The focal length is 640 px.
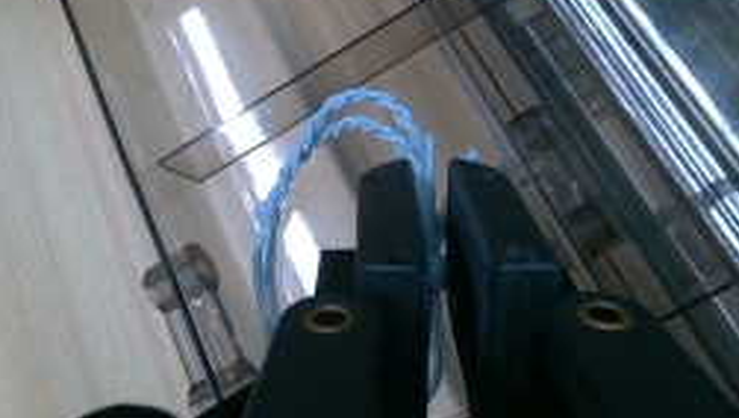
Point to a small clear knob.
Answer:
(189, 284)

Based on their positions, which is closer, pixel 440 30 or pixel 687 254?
pixel 687 254

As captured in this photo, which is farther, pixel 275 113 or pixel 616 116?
pixel 275 113

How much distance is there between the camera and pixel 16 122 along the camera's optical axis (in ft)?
0.81

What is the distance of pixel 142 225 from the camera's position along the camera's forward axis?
0.23 metres

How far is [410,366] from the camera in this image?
0.08 m

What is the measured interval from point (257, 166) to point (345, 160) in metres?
0.03

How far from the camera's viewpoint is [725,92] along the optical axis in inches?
7.53

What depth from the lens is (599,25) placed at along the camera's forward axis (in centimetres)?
20.3

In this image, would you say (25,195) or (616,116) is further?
(25,195)

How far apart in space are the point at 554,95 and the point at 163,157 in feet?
0.45

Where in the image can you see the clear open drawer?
[133,4]

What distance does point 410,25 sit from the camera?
219 millimetres

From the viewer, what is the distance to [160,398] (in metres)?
0.21

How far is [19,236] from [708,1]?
0.25 meters

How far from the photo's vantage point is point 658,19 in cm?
19.9

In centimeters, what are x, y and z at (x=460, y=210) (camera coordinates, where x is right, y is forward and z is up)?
(1.3, 8.9, 0.0)

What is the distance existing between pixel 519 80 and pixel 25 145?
0.610 ft

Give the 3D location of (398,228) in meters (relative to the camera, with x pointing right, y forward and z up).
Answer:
(0.004, 0.084, -0.002)
